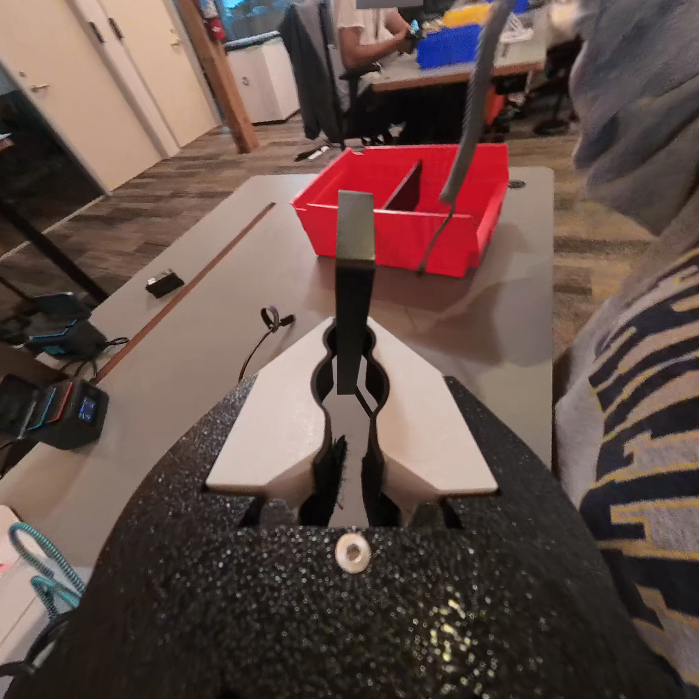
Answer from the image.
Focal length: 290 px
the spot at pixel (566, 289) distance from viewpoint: 1.308 m
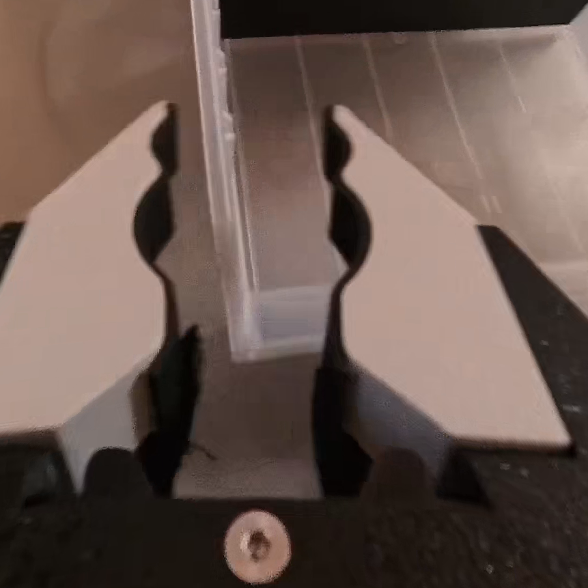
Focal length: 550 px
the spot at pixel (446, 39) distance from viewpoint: 0.265 m
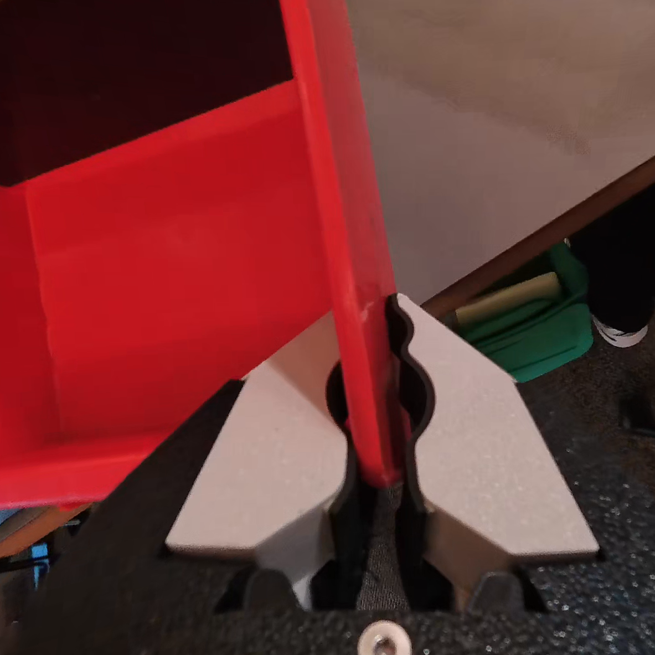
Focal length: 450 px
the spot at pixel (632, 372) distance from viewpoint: 0.786 m
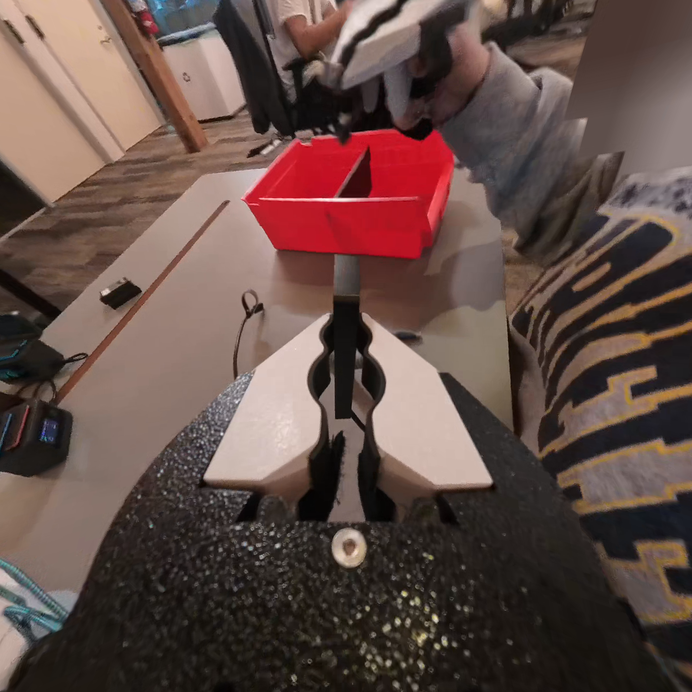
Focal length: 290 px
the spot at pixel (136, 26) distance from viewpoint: 2.480 m
